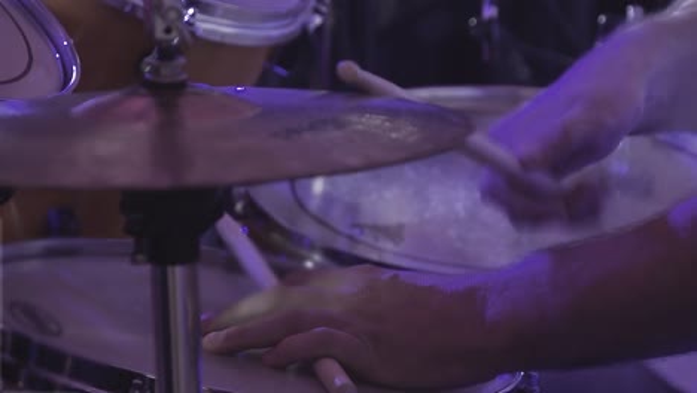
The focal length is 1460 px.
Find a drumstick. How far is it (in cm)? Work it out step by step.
Location: (468, 143)
Edge pixels: (338, 63), (554, 189)
Size in the image = sqrt((554 - 338)^2 + (189 - 63)^2) = 250 px
True size: about 17.0 cm
Distance from the camera = focal length * true size / size in the image = 1460 * 17.0 / 250 = 99.3 cm
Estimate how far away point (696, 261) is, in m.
0.778
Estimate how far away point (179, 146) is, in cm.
68.1
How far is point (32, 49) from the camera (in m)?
0.939
